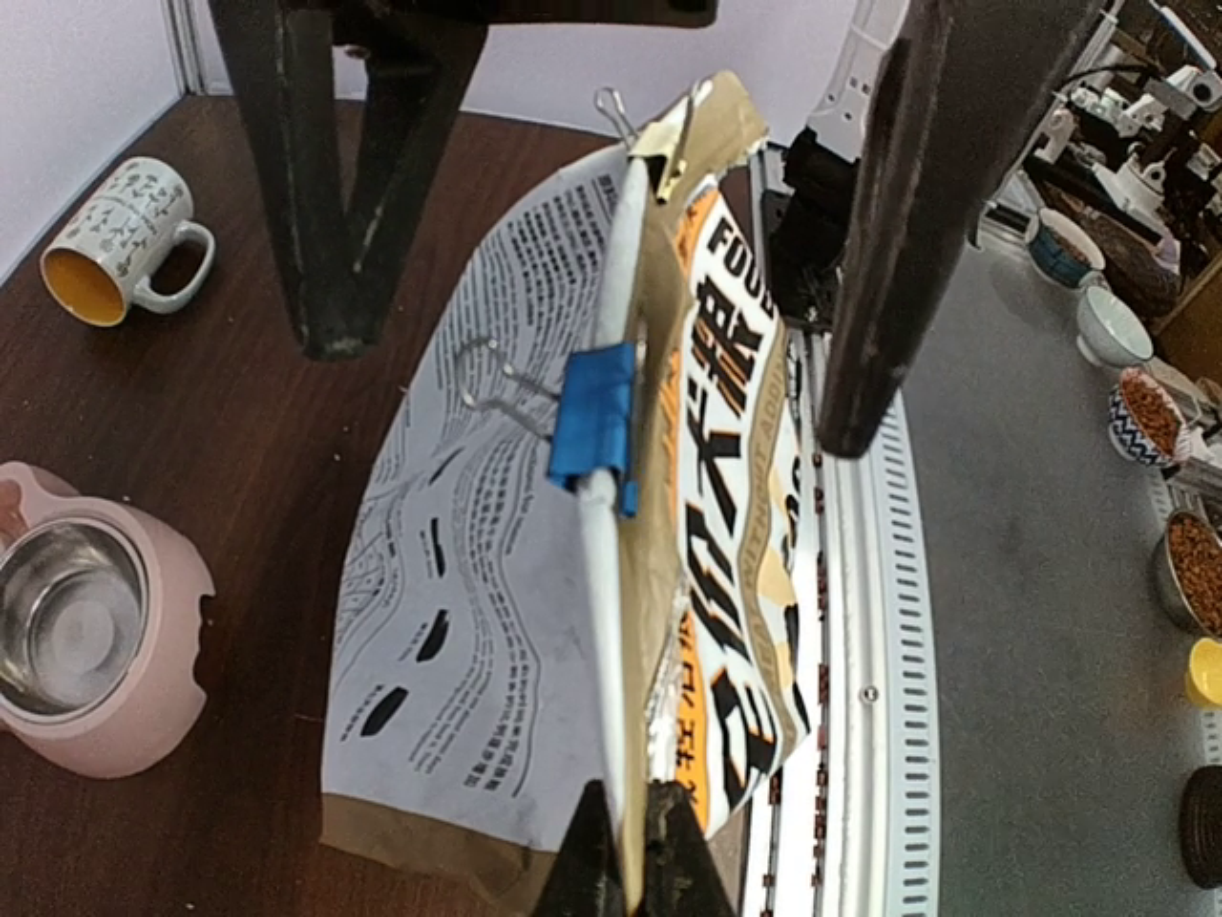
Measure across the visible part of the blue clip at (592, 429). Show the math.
Actual size ≈ 1.2 cm
Edges: (554, 430), (630, 429)
Apparent size = √((630 - 554)² + (430 - 429)²) = 76 px
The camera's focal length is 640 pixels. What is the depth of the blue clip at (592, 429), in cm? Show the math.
Depth = focal length × actual size / apparent size = 640 × 1.2 / 76 = 10.1 cm
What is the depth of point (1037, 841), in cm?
32.5
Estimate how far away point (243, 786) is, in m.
0.271
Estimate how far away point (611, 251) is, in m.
0.126
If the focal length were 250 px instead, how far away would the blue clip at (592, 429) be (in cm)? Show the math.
Depth = focal length × actual size / apparent size = 250 × 1.2 / 76 = 3.9 cm
